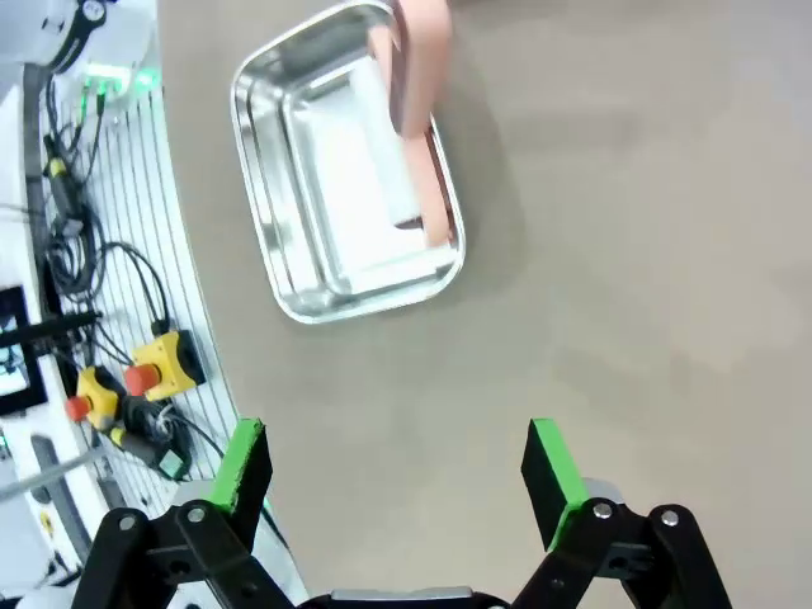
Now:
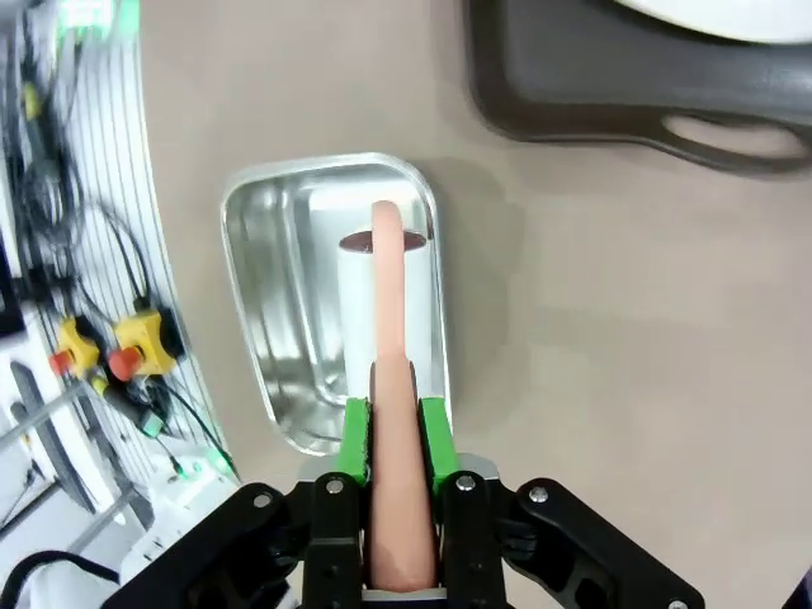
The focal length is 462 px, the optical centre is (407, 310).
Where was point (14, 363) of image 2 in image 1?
[35, 437]
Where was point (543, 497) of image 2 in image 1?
on the gripper
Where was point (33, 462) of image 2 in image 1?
[56, 553]
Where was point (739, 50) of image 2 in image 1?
out of view
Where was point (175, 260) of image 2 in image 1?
[188, 206]
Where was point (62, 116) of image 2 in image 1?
[85, 171]
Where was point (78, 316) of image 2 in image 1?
[97, 366]
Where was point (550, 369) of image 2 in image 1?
[549, 185]
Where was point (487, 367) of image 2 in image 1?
[488, 201]
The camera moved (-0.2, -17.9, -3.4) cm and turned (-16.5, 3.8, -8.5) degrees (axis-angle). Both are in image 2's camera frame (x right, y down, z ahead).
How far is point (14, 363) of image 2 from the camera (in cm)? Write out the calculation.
In image 1: (35, 437)
Lens distortion: too large to triangulate
Depth by eye ≈ 77.5 cm
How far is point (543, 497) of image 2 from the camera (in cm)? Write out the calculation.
In image 1: it moves with the camera, so can't triangulate
Depth by eye ≈ 10.4 cm
